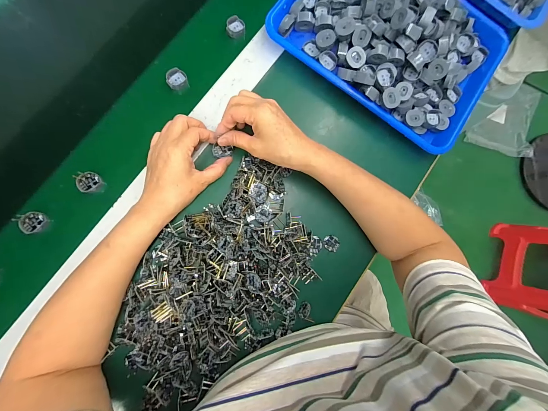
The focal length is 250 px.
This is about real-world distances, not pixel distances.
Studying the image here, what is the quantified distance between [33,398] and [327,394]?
0.301m

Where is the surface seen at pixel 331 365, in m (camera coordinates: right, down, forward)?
(0.067, 0.187, 0.299)

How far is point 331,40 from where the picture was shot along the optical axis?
0.371 meters

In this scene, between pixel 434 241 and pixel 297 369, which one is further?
pixel 434 241

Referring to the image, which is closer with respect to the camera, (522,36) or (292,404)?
(292,404)

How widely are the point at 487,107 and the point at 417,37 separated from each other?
660 mm

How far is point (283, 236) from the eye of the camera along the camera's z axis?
0.363 metres

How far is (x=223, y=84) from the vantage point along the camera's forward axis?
377 mm

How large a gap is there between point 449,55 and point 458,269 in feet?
1.097

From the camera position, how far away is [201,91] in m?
0.397

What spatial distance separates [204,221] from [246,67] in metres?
0.239

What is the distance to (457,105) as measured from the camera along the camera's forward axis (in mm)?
399

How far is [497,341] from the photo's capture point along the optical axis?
0.219 m

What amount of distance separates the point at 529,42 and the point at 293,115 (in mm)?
601

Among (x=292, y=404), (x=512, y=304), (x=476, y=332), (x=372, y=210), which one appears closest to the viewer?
(x=476, y=332)

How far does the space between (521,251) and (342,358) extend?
118.7 centimetres

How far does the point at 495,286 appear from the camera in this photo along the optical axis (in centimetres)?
113.0

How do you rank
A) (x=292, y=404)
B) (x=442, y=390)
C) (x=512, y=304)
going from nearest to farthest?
(x=442, y=390), (x=292, y=404), (x=512, y=304)

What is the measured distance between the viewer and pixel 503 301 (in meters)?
1.116

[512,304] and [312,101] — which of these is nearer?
[312,101]

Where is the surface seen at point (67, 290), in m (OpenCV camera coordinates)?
(-0.230, 0.095, 0.282)

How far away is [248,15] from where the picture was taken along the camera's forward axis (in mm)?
405

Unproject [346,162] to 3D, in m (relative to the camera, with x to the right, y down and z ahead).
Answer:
(0.091, -0.054, 0.320)
